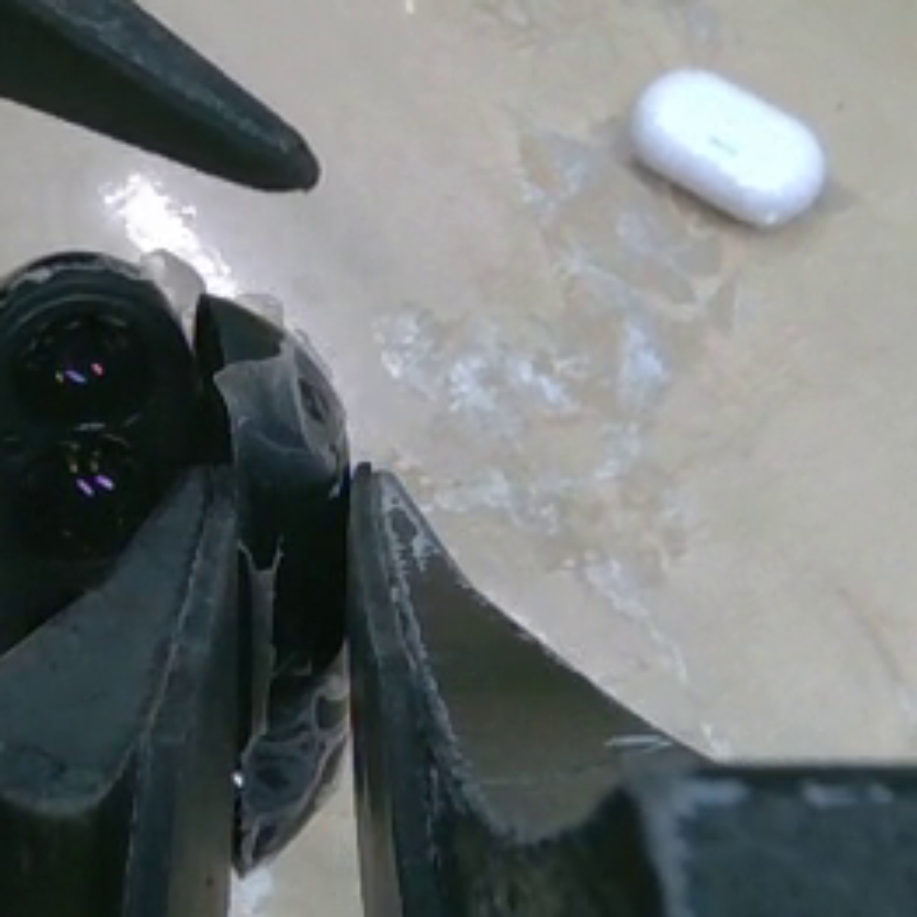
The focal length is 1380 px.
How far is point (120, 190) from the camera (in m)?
0.484
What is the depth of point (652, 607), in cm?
42.6
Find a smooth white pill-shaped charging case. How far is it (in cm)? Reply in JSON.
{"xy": [719, 141], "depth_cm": 45.5}
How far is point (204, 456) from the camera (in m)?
0.147
